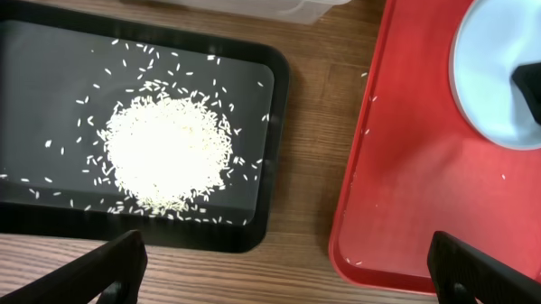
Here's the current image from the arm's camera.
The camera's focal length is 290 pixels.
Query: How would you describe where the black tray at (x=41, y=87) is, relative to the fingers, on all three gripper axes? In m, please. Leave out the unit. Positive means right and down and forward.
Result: -0.223, -0.002, 0.186
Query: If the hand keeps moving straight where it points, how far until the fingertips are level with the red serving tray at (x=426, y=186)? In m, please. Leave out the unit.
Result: 0.201
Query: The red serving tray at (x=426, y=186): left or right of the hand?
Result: right
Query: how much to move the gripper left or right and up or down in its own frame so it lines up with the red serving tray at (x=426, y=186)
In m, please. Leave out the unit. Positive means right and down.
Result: 0.154, 0.115
